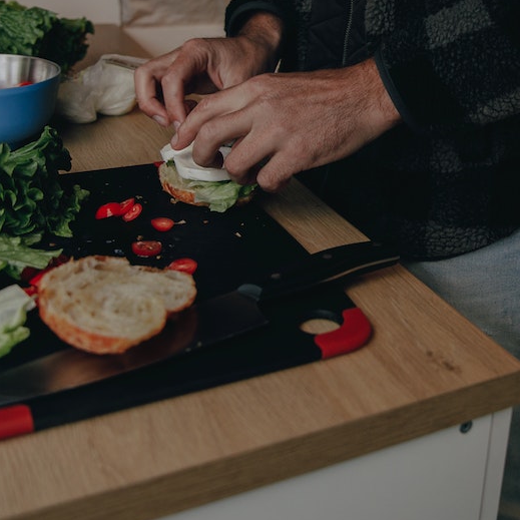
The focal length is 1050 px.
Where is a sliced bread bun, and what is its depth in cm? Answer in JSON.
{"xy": [110, 302], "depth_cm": 69.1}
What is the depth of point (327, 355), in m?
0.70
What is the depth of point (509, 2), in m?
0.84
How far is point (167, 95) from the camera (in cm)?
96.6
